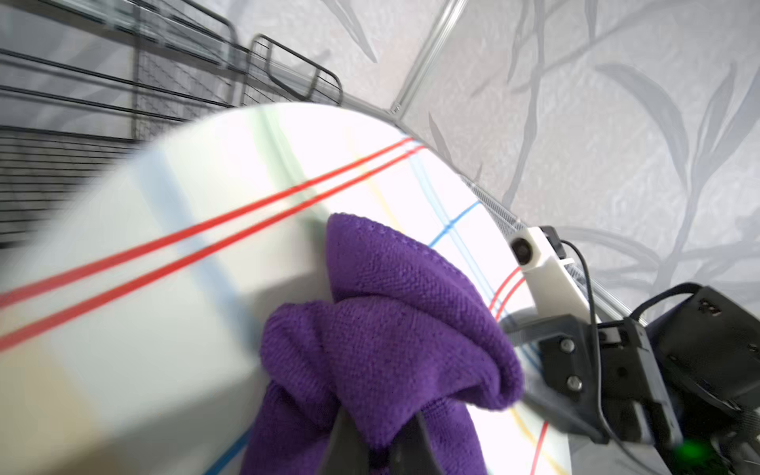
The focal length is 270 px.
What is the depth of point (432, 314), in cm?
8.0
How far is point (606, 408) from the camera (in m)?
0.155
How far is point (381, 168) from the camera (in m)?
0.145
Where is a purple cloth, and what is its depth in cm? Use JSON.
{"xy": [407, 347], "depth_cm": 7.3}
